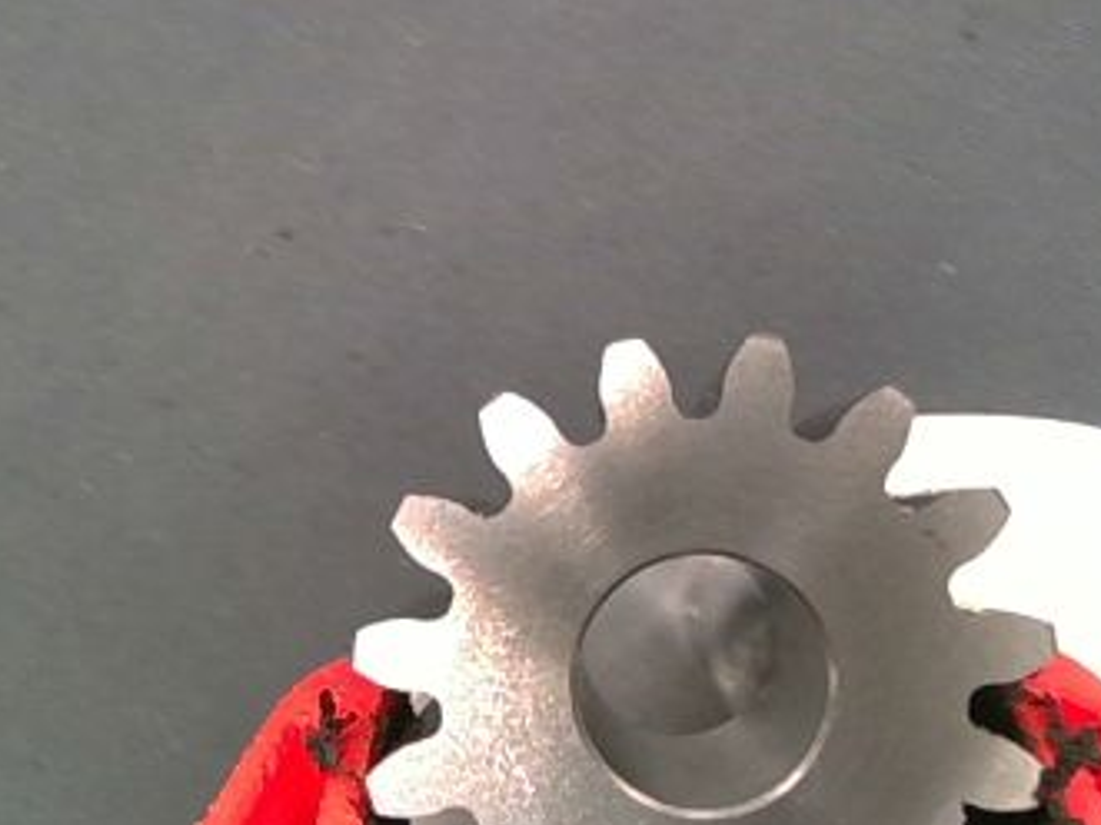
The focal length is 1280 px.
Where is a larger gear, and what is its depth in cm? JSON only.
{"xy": [746, 756], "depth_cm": 8.0}
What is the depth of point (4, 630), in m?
0.135
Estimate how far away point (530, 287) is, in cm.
13.5
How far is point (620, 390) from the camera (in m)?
0.077
